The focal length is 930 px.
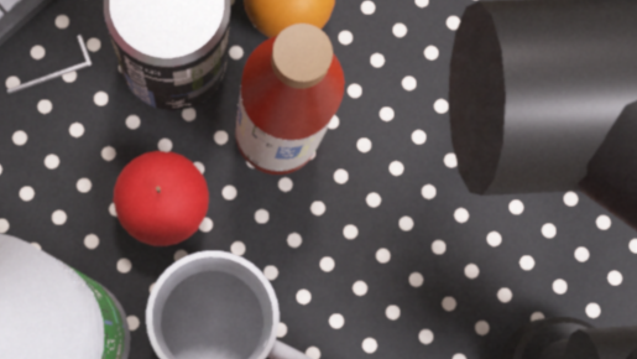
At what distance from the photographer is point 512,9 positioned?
0.25 meters

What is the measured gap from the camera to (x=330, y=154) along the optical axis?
25.44 inches

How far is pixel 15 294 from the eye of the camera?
34.9cm

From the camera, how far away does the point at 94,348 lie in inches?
16.54

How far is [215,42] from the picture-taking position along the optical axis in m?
0.54

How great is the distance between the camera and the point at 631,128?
0.787 ft

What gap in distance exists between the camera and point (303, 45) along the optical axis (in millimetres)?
470
